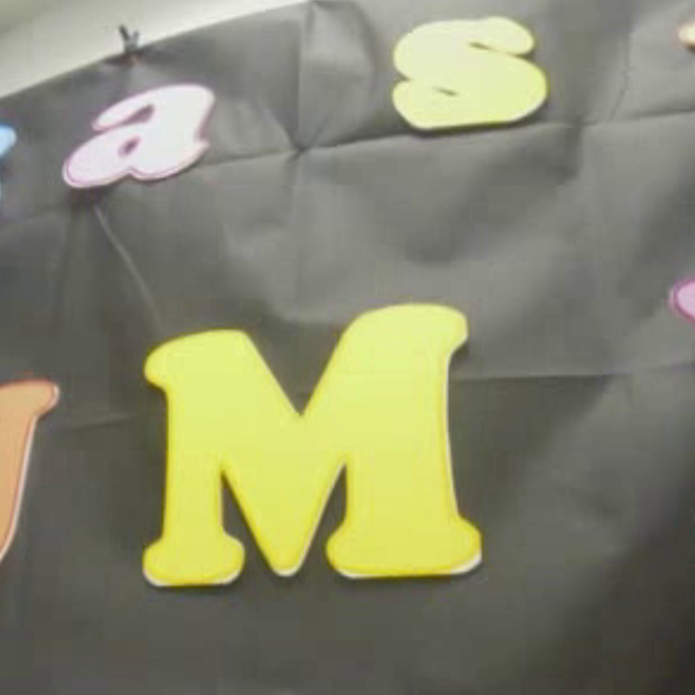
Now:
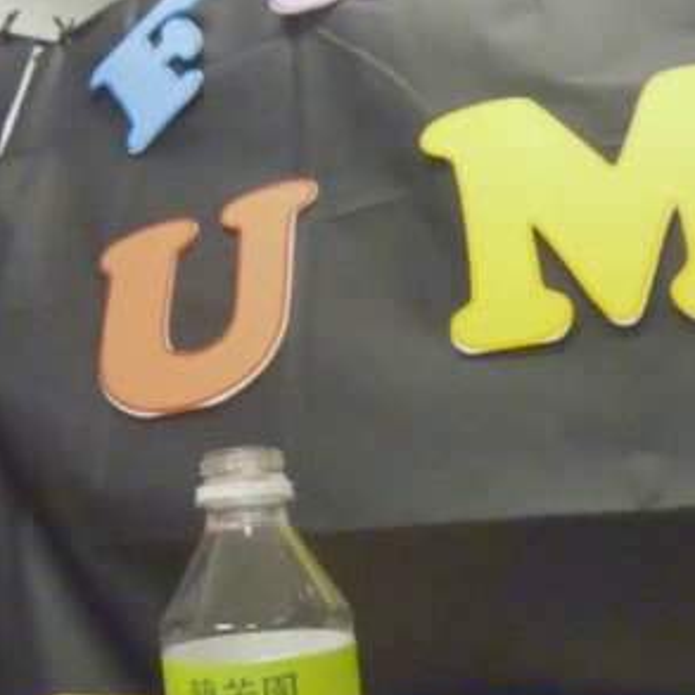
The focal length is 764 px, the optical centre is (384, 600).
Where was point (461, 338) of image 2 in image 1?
[151, 569]
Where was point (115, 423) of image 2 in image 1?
out of view
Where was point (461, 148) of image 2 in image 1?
[176, 379]
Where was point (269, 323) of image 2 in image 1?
[1, 525]
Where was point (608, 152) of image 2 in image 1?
[298, 400]
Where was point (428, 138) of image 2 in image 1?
[151, 364]
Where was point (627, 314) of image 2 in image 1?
[287, 564]
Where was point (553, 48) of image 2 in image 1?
[282, 272]
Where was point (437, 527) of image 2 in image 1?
out of view
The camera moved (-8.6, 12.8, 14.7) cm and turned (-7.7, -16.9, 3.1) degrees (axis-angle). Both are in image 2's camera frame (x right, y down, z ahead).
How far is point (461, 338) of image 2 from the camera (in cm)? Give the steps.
Same point in image 1: (151, 569)
Lens distortion: too large to triangulate
Estimated depth ≈ 63.9 cm
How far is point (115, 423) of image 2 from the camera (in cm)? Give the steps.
Same point in image 1: out of view, so can't triangulate
Estimated depth ≈ 81.9 cm
